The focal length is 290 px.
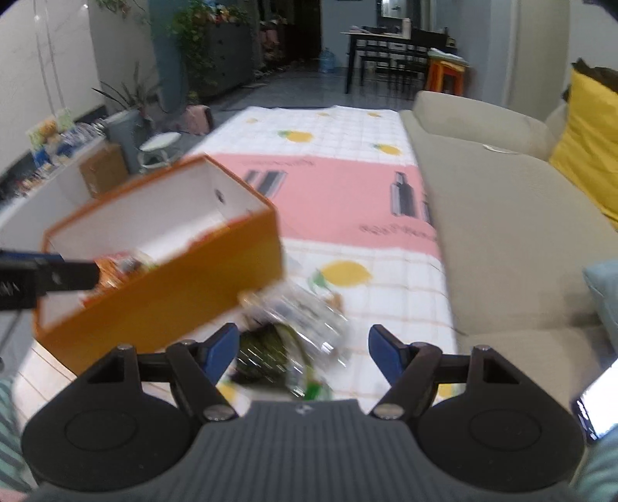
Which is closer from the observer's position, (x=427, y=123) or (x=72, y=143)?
(x=427, y=123)

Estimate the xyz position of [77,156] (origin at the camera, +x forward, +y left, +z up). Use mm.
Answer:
(1261, 1369, 631)

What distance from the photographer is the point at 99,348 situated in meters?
0.239

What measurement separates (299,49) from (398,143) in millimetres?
5348

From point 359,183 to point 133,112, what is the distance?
64.26 inches

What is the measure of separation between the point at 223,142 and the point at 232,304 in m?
0.583

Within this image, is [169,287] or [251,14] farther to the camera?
[251,14]

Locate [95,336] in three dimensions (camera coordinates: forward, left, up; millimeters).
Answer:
(229, 211, -76)

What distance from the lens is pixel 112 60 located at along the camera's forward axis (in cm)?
144.1

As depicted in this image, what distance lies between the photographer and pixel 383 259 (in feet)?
1.301

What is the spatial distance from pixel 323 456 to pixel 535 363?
377 mm

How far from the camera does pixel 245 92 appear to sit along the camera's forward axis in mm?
3067

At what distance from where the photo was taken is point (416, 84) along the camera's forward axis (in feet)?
9.901

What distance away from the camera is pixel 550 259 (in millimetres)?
378

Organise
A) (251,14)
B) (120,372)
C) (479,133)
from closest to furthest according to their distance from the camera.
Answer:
1. (120,372)
2. (479,133)
3. (251,14)

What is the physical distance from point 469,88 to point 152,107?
291.6 centimetres

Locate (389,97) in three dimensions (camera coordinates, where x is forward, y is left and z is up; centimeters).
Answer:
(273.2, -93.3, 179.6)

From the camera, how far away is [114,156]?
1.394 metres

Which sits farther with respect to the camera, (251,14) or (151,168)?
(251,14)

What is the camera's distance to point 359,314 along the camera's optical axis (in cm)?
33.5

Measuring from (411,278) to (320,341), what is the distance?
16.7 centimetres

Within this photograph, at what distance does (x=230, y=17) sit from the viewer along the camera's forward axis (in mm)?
2466

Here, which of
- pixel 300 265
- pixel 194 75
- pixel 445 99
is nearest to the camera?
pixel 300 265
